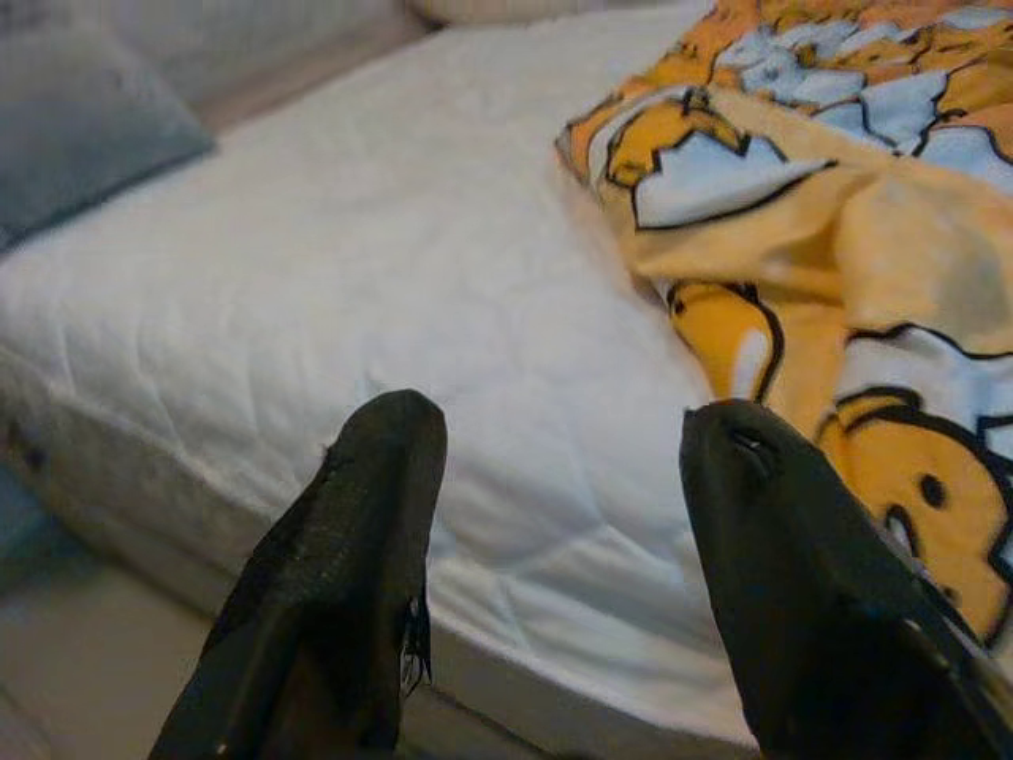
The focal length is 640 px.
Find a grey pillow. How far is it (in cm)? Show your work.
Pixel: (92, 122)
Opposite edges: (28, 30), (107, 197)
Size in the image = sqrt((107 - 28)^2 + (197 - 30)^2) = 185 px
Real size ≈ 25.3 cm
Depth = focal length * real size / size in the image = 640 * 25.3 / 185 = 87.5 cm
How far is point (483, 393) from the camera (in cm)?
41.9
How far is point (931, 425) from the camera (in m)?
0.238
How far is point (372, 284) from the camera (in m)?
0.552
